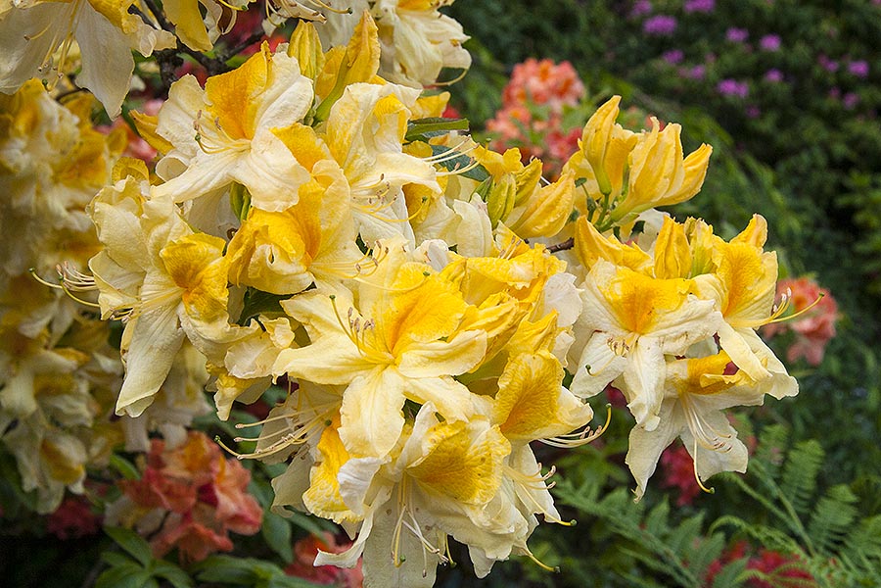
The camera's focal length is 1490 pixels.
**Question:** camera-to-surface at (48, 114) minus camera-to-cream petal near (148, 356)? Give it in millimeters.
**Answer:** 185 mm.

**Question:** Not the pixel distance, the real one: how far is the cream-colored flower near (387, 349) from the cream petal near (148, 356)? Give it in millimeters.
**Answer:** 86 mm.

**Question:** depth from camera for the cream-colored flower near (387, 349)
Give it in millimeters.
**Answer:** 471 mm.

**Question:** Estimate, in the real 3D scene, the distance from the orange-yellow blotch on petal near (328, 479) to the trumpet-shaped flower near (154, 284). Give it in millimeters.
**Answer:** 94 mm.

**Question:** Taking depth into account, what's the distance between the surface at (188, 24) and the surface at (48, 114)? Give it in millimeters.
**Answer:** 192 mm.

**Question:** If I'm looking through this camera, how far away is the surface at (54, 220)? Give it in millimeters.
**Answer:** 692 mm.

